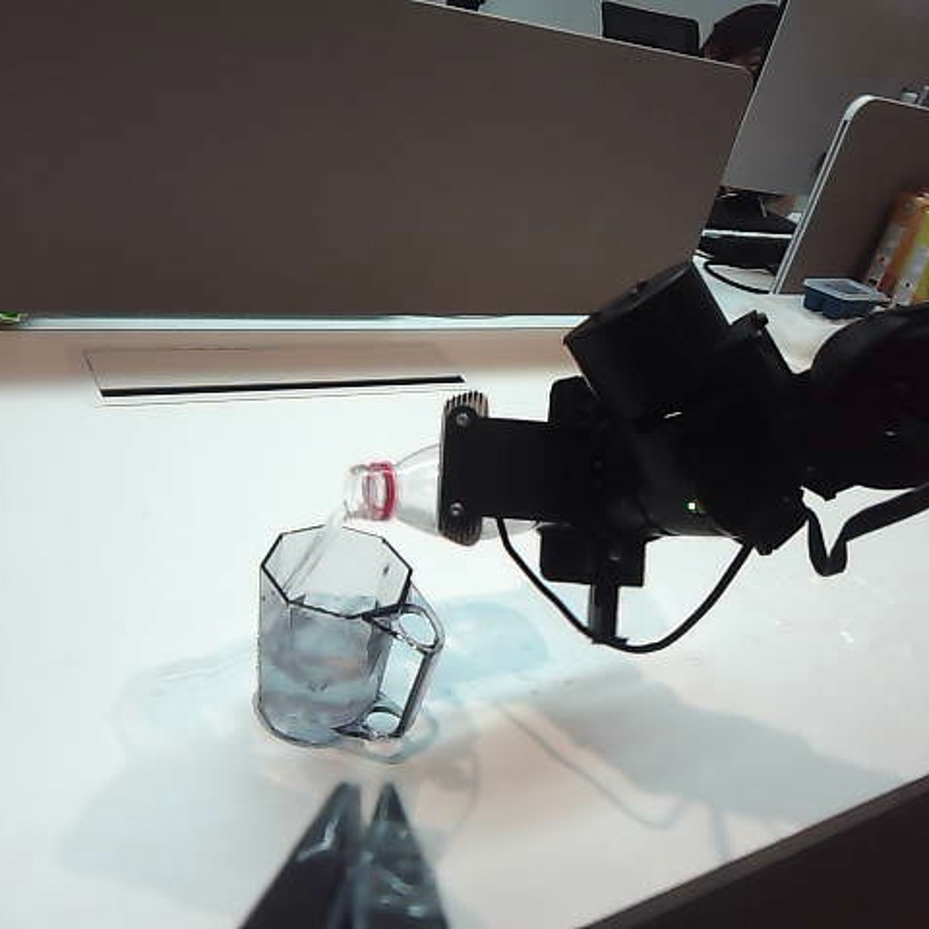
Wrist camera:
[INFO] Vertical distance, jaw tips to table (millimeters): 318
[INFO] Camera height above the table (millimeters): 399
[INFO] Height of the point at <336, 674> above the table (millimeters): 57
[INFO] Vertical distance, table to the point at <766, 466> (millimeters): 237
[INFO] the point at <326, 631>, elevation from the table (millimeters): 88
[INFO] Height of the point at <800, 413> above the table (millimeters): 262
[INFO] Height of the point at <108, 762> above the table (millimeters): 0
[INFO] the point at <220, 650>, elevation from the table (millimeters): 0
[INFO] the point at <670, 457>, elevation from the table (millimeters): 227
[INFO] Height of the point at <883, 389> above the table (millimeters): 282
